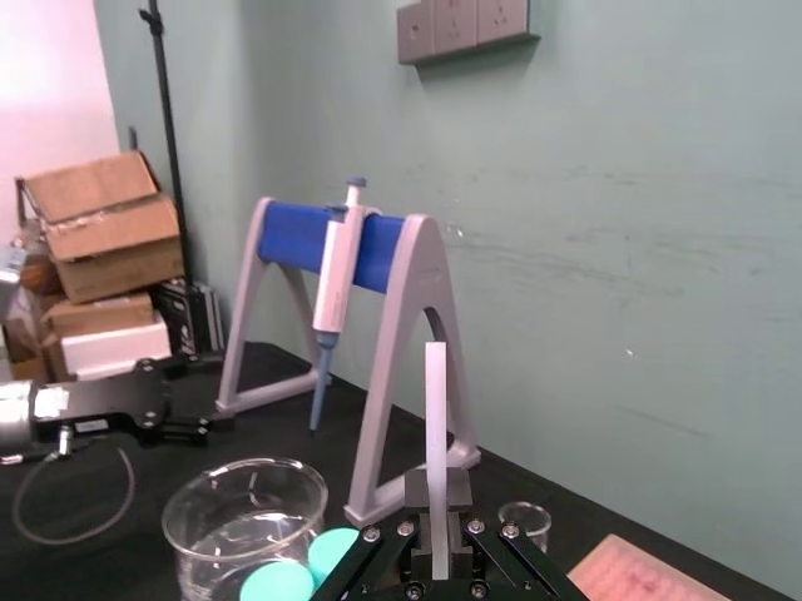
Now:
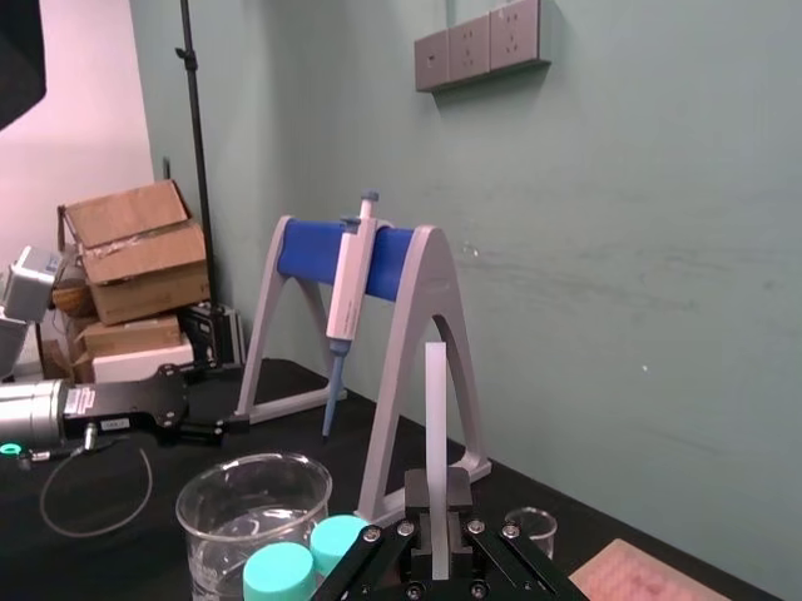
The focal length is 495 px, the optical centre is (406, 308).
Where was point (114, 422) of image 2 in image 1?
[91, 424]
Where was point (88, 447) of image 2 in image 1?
[63, 452]
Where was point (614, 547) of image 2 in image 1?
[609, 543]
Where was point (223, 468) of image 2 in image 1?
[211, 475]
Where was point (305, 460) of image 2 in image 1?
[299, 465]
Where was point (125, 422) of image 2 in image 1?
[103, 423]
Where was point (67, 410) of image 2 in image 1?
[38, 412]
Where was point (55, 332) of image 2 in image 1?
[20, 310]
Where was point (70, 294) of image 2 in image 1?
[35, 271]
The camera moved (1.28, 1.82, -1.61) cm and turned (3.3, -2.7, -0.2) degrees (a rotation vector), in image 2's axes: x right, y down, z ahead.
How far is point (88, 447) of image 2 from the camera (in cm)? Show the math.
Same point in image 1: (63, 452)
Lens distortion: small
With the camera's turn undone = (63, 452) rotated by (-3.3, 2.7, 0.2) degrees = (90, 477)
Disparity in y = 477 - 447 = 30 px
Pixels from centre = 477 - 308 = 169 px
Depth = (focal length * move down - pixels from centre * move ahead) / disparity = (495 * 1.82 - 169 * (-1.61)) / 30 = (900.9 - (-272.09)) / 30 = 1172.99 / 30 = 39.1 cm
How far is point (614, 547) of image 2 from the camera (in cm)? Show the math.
Same point in image 1: (609, 543)
Lens distortion: small
With the camera's turn undone = (609, 543) rotated by (-3.3, 2.7, 0.2) degrees = (643, 585)
Disparity in y = 585 - 547 = 38 px
Pixels from centre = 585 - 308 = 277 px
Depth = (focal length * move down - pixels from centre * move ahead) / disparity = (495 * 1.82 - 277 * (-1.61)) / 38 = (900.9 - (-445.97)) / 38 = 1346.87 / 38 = 35.4 cm
